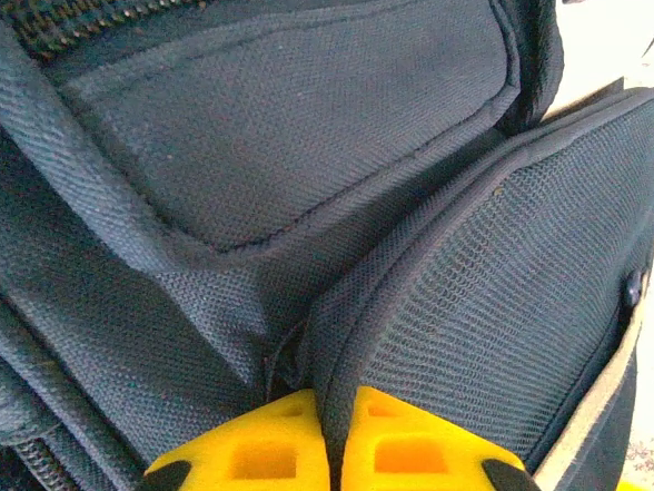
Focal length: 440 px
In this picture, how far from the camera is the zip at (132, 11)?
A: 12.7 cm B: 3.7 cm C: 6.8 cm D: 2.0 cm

C

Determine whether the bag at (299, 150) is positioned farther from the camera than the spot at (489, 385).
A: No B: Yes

A

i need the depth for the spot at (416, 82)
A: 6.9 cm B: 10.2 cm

B

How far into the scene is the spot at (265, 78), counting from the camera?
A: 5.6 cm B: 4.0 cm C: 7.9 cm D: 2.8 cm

C

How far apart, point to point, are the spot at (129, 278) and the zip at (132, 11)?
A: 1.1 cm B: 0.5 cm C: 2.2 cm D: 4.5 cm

D

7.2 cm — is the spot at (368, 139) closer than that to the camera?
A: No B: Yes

A

